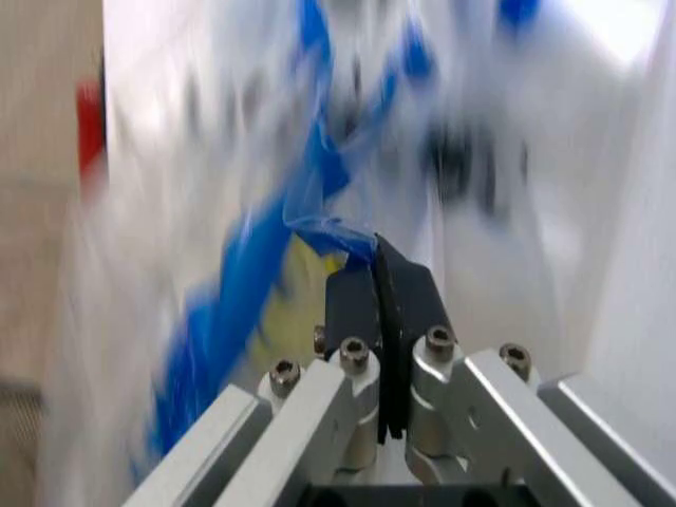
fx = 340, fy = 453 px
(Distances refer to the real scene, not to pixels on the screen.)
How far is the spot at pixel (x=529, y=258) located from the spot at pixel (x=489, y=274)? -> ~0.8 in
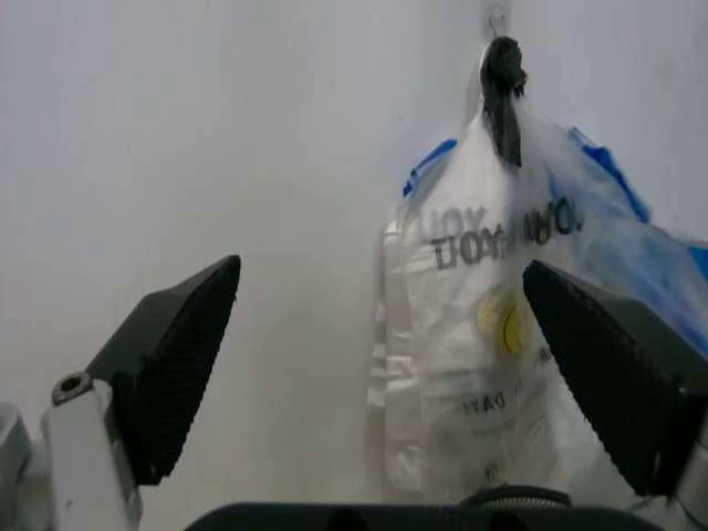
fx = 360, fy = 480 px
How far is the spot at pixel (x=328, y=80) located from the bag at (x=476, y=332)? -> ~11.4 in
